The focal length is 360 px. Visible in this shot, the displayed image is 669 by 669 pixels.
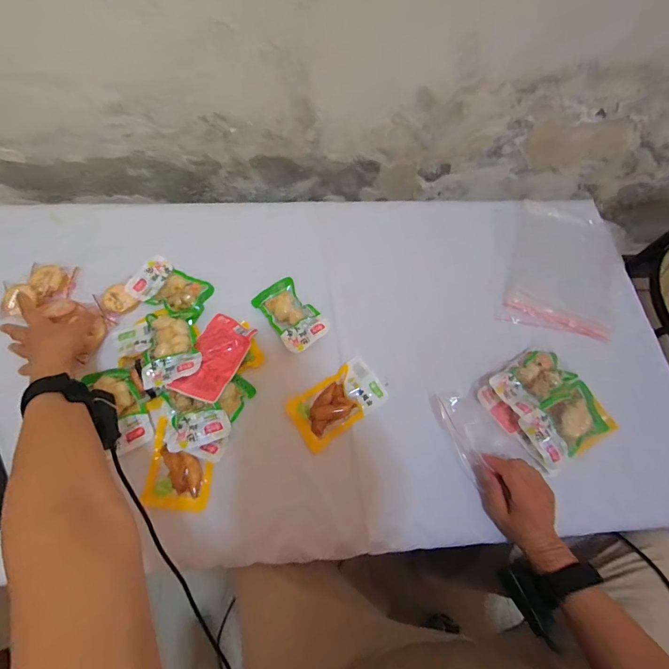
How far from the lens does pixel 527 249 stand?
2.135 feet

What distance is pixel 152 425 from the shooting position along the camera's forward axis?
49.1 centimetres

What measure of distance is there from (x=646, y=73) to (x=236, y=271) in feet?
2.623

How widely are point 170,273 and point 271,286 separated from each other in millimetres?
166

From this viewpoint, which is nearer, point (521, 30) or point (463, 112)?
point (521, 30)

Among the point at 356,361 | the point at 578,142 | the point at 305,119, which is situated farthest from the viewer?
the point at 578,142

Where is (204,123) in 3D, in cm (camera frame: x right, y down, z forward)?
(-25.0, -40.6, 69.9)

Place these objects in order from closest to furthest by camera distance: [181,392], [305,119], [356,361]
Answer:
[181,392] → [356,361] → [305,119]

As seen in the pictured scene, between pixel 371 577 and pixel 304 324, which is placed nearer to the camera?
pixel 304 324

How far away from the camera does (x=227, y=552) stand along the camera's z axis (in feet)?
1.491

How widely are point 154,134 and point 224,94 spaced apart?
0.559 feet

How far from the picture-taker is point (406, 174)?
835 mm

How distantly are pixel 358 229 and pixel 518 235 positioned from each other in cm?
29.7

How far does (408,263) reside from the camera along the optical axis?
60.2 cm

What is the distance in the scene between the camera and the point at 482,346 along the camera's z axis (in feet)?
1.901

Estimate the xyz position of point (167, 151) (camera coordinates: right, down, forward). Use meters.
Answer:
(-0.345, -0.379, 0.751)

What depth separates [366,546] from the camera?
1.528 feet

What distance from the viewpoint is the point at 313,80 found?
63.6cm

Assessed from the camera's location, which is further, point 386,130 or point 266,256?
point 386,130

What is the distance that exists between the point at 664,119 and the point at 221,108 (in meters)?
0.878

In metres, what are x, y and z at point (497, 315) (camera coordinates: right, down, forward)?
(0.273, -0.031, 0.609)

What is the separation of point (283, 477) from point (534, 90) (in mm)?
804

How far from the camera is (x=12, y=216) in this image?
63.6cm
